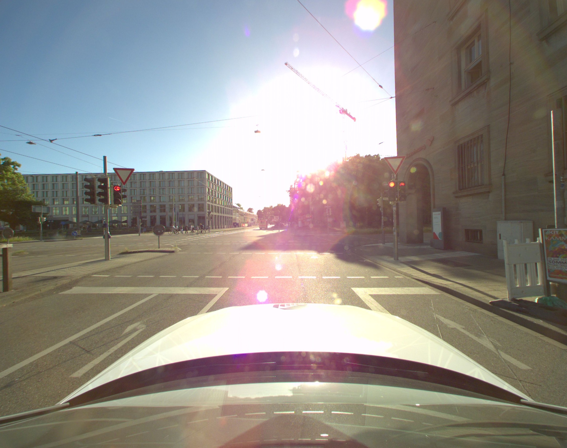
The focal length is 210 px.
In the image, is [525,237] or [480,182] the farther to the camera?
[480,182]

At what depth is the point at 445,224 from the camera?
32.0 feet

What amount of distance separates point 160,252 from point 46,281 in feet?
18.2

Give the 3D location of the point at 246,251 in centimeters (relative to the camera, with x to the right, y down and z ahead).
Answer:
(-240, 162, 1233)

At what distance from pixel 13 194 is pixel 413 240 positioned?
5946 centimetres

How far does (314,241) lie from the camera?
17.8 meters

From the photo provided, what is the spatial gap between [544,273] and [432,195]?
8323 mm

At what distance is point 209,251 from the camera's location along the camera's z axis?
12231mm

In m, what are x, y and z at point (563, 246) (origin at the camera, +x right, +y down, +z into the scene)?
(4.47, 0.38, 3.44)

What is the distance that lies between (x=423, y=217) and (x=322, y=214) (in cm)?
3073

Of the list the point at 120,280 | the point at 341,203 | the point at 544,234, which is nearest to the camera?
the point at 544,234

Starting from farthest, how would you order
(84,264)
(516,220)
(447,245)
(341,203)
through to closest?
1. (341,203)
2. (447,245)
3. (84,264)
4. (516,220)

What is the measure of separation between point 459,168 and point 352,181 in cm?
3410

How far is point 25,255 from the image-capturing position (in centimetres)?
1231

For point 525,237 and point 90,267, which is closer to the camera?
point 525,237

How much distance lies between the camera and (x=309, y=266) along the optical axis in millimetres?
7910

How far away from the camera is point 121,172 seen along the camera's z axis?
914cm

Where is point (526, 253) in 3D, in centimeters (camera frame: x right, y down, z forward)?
(417, 53, 370)

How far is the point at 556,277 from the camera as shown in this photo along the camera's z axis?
11.6 feet

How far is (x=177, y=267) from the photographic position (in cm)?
760

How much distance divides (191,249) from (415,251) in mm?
12358

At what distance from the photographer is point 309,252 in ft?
38.0
